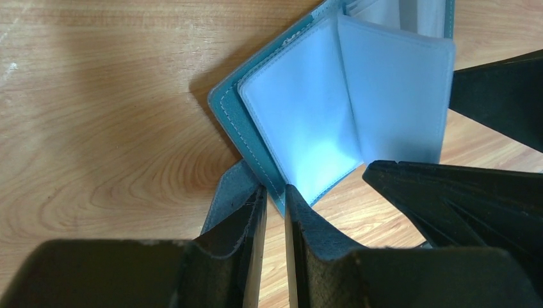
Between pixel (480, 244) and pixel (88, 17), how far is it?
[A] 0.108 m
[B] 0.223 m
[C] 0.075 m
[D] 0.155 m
[D]
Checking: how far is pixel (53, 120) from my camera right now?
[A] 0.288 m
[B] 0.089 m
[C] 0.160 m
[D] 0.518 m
[B]
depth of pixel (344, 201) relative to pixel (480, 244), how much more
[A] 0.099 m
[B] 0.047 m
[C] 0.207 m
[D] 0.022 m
[A]
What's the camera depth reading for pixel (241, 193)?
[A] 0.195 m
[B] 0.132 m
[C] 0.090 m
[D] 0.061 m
[B]
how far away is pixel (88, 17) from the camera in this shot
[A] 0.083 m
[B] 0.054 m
[A]
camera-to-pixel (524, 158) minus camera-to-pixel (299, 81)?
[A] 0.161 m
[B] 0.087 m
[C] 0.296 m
[C]
